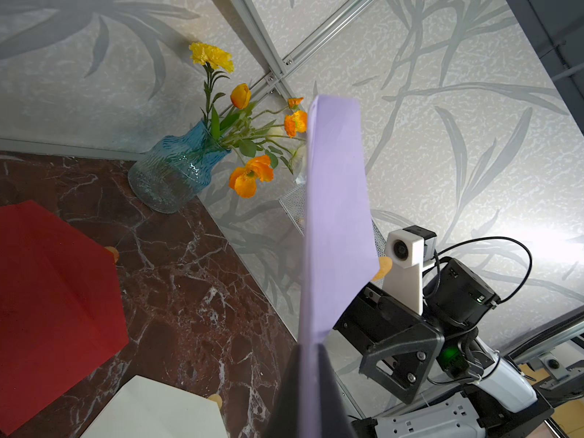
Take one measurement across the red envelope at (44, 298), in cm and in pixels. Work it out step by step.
Physical size ≈ 22.3 cm
Opposite edges: (44, 208), (44, 407)
Size in the image = 407 − 208 = 199 px
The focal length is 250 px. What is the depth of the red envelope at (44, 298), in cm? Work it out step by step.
Distance from the camera = focal length × physical size ÷ size in the image = 250 × 22.3 ÷ 199 = 28.0 cm
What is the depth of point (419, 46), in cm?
66.7
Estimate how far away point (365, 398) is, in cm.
84.0
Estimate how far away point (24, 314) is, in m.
0.27
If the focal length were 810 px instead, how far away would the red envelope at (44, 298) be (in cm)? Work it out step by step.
Distance from the camera = focal length × physical size ÷ size in the image = 810 × 22.3 ÷ 199 = 90.8 cm
